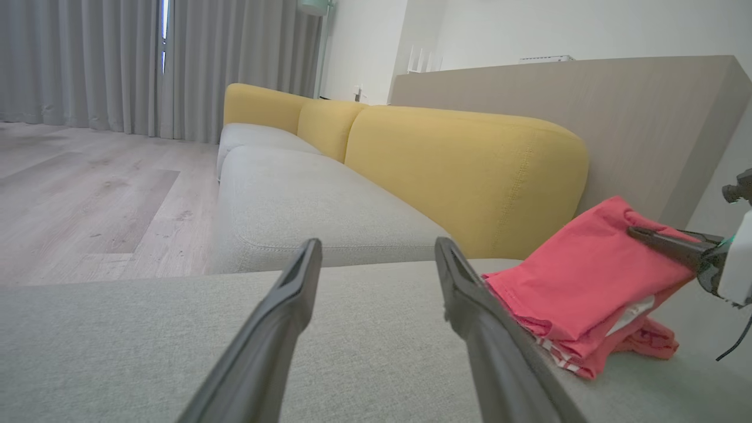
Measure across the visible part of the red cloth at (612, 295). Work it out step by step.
Real size ≈ 18.6 cm
Opposite edges: (568, 224), (650, 355)
Size in the image = √((650 - 568)² + (355 - 224)²) = 155 px
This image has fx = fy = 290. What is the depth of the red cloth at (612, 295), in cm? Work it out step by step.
Distance from the camera = focal length × real size / size in the image = 290 × 18.6 / 155 = 34.8 cm
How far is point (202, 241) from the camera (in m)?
1.124
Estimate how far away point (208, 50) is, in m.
2.795
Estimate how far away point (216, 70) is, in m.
2.884
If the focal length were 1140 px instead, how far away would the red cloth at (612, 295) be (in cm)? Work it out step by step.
Distance from the camera = focal length × real size / size in the image = 1140 × 18.6 / 155 = 136.8 cm
